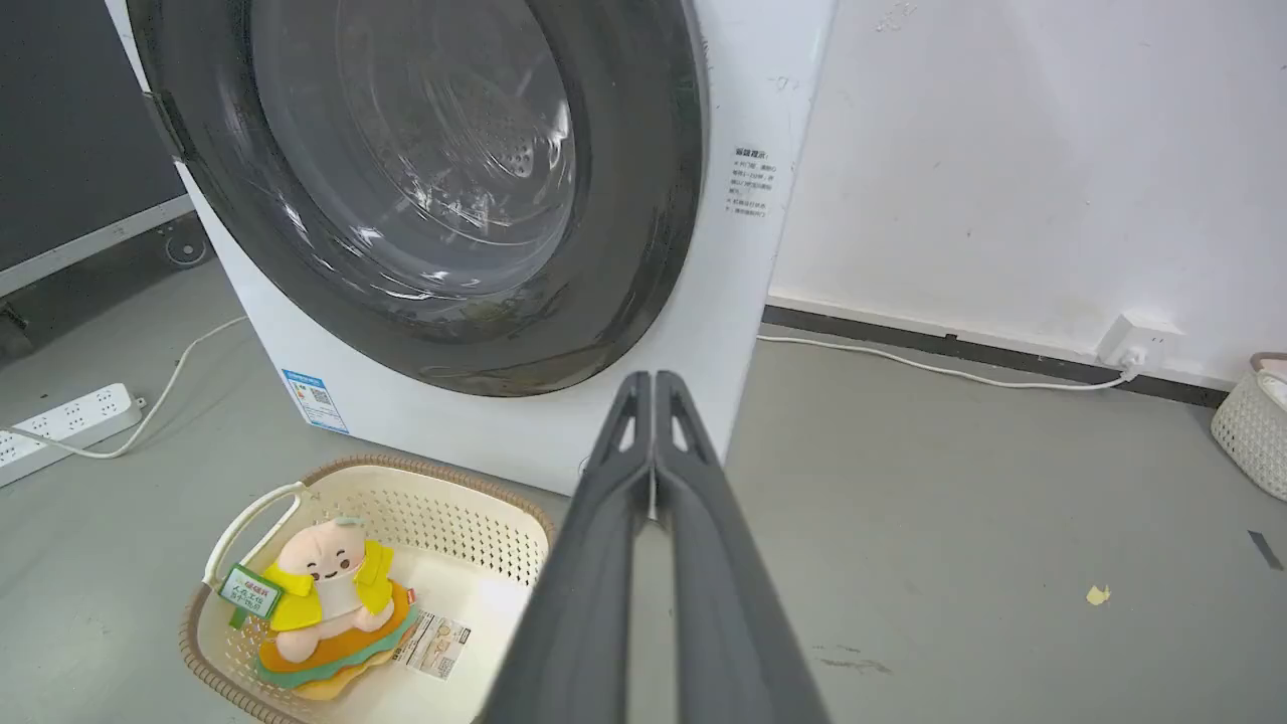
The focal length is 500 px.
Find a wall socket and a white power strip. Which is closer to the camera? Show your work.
Wall socket: at (1141, 333), depth ≈ 83.8 cm
White power strip: at (101, 413), depth ≈ 73.7 cm
Depths: 73.7 < 83.8
Closer to the camera: white power strip
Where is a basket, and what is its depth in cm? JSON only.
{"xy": [467, 534], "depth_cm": 57.3}
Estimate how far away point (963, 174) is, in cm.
75.3
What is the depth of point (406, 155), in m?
0.475
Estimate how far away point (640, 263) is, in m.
0.369
